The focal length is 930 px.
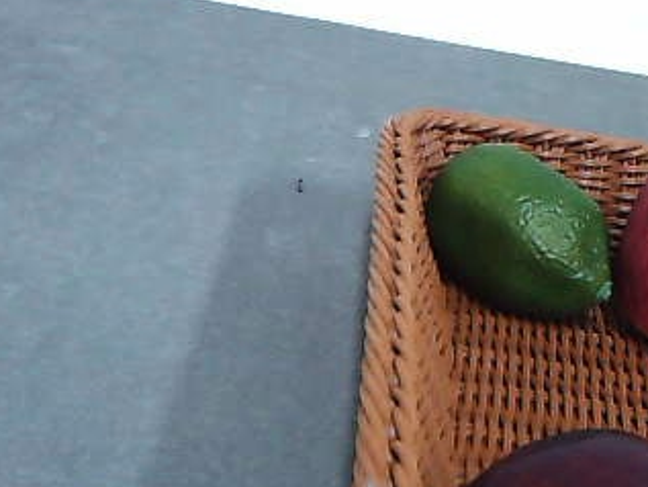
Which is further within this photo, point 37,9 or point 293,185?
point 37,9

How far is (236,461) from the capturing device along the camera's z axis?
29.5cm

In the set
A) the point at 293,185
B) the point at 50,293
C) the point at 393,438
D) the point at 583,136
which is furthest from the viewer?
the point at 293,185

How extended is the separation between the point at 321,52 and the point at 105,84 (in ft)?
0.556

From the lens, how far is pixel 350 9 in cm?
71.3

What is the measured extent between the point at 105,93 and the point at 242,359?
251 mm

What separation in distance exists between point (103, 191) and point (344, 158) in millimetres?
133

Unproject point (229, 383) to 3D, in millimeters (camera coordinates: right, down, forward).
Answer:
(-33, 50, 329)

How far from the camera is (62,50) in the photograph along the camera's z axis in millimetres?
585

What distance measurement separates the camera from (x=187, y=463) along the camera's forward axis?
11.49 inches

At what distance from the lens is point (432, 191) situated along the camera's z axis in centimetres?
37.4

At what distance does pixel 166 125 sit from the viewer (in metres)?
0.511

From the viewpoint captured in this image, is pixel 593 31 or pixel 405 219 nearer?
pixel 405 219

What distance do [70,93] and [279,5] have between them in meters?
0.233

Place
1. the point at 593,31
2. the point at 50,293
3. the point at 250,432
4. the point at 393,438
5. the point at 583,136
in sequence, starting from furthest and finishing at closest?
1. the point at 593,31
2. the point at 583,136
3. the point at 50,293
4. the point at 250,432
5. the point at 393,438

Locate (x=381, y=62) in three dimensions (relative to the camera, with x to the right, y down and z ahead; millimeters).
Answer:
(40, -126, 657)

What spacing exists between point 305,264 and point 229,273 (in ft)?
0.111

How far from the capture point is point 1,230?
1.303ft

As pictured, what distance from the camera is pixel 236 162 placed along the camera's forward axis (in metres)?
0.483

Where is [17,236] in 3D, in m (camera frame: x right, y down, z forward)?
(-0.126, -0.002, 0.395)

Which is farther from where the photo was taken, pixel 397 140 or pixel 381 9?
pixel 381 9

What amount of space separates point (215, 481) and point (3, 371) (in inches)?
3.42

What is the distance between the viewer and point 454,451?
0.292 metres
